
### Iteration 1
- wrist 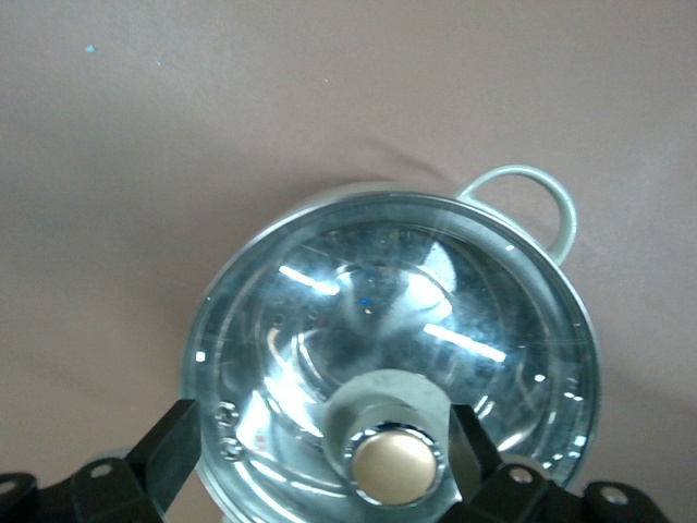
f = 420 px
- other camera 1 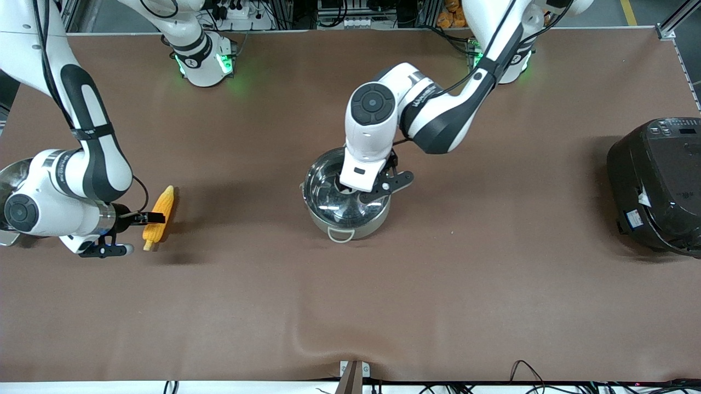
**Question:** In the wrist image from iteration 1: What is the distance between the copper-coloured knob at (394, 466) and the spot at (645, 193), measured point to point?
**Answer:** 32.0 cm


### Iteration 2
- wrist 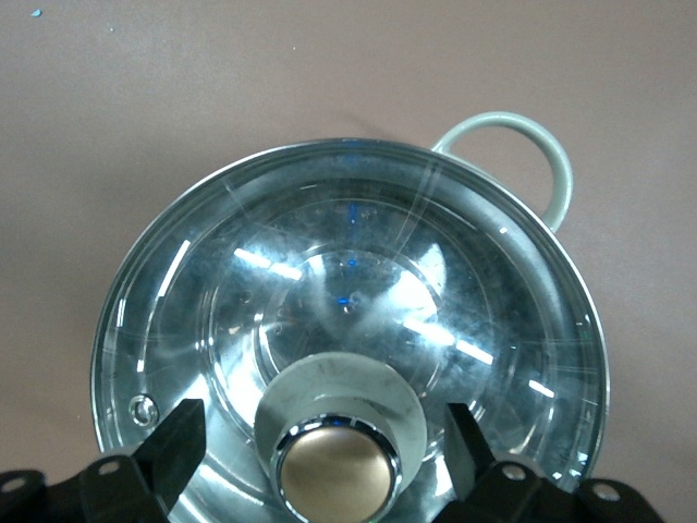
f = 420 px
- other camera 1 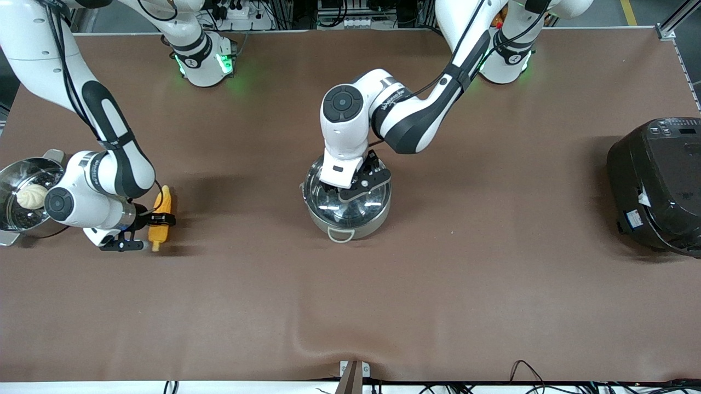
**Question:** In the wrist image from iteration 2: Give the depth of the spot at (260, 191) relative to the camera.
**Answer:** 19.6 cm

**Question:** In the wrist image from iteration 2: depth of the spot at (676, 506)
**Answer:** 34.6 cm

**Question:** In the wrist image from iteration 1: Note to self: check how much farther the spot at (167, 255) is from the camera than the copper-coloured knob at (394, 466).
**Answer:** 17.6 cm

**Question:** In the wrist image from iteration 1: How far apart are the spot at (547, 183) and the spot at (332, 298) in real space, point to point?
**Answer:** 14.2 cm

